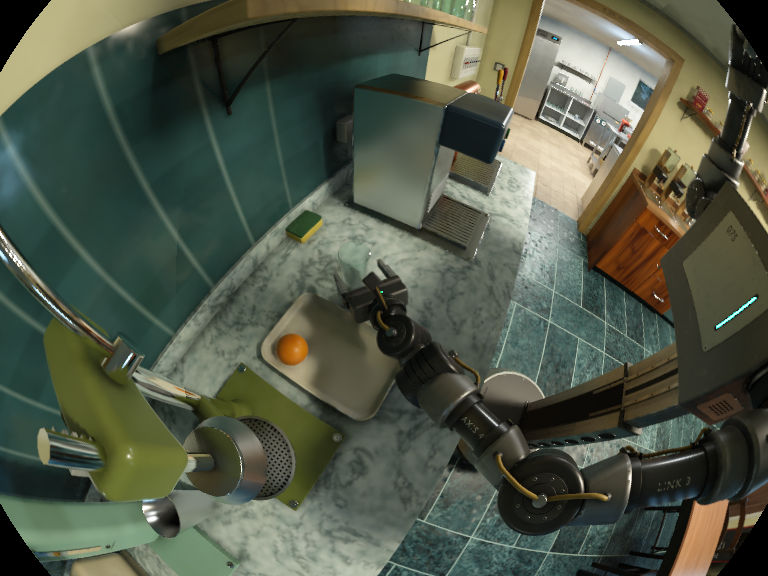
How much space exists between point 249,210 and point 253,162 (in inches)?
4.51

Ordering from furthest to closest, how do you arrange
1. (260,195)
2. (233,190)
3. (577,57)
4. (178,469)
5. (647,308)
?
1. (577,57)
2. (647,308)
3. (260,195)
4. (233,190)
5. (178,469)

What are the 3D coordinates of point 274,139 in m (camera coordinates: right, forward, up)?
(-0.245, 0.495, 0.332)

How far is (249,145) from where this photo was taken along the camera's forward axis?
1.454 ft

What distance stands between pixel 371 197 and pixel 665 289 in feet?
9.107

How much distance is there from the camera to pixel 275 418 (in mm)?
446

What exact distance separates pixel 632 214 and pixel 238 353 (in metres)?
2.573

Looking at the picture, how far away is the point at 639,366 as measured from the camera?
493mm

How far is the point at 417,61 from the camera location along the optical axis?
0.812 m

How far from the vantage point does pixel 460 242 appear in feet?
2.329

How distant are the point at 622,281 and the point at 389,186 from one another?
2.469 meters

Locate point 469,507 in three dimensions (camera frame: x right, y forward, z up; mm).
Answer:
(451, 1012, -1159)

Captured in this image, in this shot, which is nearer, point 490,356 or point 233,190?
point 233,190

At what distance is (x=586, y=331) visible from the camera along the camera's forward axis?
161.8 cm

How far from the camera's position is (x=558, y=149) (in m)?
3.446

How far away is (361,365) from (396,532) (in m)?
0.359

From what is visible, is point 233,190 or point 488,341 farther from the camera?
point 488,341

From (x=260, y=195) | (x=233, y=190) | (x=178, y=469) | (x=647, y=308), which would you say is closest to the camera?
(x=178, y=469)

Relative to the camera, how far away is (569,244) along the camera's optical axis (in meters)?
2.113

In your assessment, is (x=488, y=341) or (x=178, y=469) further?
(x=488, y=341)

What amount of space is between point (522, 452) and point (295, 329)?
0.492m

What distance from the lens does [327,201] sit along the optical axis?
0.797 meters

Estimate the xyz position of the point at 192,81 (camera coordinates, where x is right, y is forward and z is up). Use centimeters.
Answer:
(-30.5, 25.1, 32.9)
